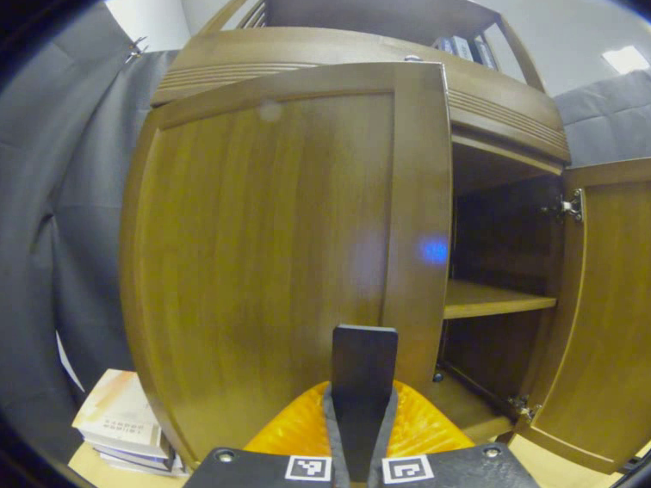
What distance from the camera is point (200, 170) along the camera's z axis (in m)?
0.20

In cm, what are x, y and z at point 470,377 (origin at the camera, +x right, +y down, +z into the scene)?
(32.9, 35.4, 50.2)

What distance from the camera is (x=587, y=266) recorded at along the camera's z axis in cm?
25.4

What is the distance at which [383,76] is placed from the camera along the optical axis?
0.16 m

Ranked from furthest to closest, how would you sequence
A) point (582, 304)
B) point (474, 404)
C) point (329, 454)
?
point (474, 404), point (582, 304), point (329, 454)

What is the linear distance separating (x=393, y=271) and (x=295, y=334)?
8.0 centimetres

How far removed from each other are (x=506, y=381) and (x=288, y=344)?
1.576 ft

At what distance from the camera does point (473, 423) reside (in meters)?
0.35

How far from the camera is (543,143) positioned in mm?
297

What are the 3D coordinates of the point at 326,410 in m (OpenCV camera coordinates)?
(-0.002, 0.088, 0.106)

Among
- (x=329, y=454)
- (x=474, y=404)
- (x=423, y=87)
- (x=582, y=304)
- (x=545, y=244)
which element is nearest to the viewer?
(x=329, y=454)

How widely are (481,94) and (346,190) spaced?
31.6cm

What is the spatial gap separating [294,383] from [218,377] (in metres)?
0.07

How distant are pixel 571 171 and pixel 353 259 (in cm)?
40.3

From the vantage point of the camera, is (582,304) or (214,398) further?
(582,304)

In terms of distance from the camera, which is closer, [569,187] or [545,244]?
[569,187]

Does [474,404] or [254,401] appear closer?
[254,401]

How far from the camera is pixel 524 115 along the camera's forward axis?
29.7cm

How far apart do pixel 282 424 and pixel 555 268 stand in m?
0.45

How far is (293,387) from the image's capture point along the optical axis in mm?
173

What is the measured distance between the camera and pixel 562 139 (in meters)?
0.30

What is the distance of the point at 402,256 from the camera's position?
0.16m

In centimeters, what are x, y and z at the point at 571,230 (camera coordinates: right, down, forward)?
(36.4, -2.8, 28.7)
